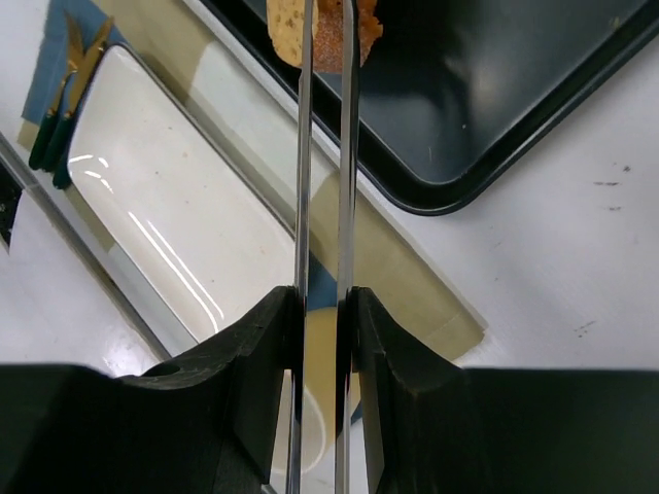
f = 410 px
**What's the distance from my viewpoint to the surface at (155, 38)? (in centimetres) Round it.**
32 cm

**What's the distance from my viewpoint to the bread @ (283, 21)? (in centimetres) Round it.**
20 cm

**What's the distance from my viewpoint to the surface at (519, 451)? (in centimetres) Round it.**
3 cm

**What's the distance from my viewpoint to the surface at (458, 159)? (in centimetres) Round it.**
25 cm

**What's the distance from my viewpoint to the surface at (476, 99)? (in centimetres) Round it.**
24 cm

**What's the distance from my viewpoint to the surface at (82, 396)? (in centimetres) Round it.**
4 cm

